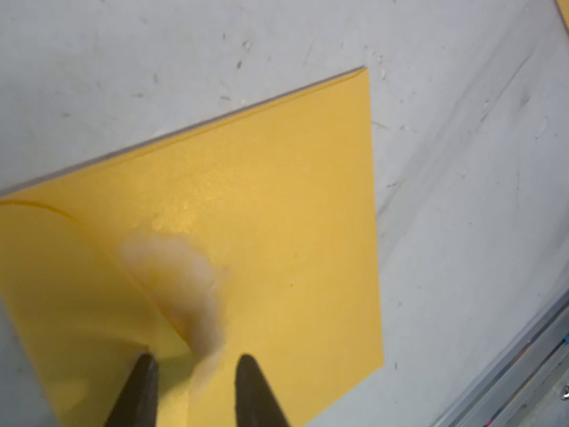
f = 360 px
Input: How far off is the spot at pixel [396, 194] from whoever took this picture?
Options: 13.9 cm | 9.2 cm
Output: 13.9 cm
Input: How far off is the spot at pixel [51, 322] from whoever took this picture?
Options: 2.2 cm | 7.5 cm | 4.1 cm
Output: 7.5 cm
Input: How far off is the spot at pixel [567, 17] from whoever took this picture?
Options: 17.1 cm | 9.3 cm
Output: 17.1 cm
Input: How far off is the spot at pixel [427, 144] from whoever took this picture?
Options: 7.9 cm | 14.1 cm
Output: 14.1 cm
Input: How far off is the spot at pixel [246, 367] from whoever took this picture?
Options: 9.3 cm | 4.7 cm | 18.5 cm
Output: 9.3 cm
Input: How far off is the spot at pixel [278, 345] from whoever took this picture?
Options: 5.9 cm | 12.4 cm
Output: 12.4 cm
